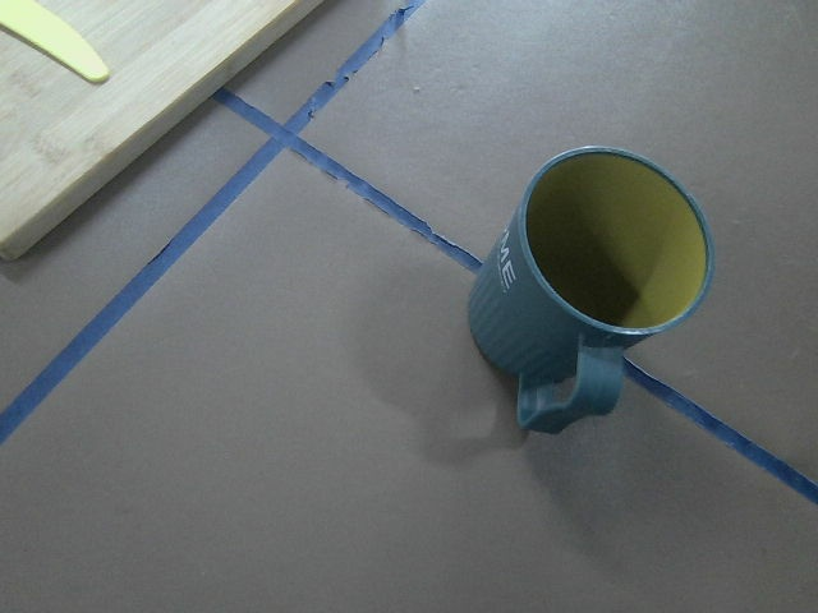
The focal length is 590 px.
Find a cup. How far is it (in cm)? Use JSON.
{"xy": [601, 262], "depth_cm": 31.2}
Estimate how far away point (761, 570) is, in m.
0.29
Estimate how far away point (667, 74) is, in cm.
40.8
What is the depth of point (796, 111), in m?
0.41
